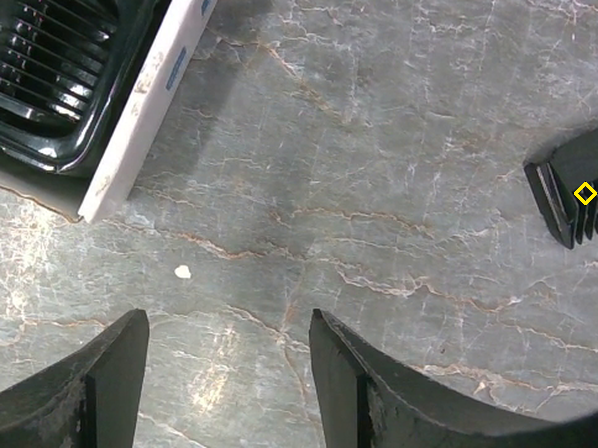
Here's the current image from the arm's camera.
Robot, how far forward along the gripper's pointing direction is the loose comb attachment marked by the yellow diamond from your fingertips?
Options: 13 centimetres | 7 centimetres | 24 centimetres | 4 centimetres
7 centimetres
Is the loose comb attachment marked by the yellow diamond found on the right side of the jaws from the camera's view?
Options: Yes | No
Yes
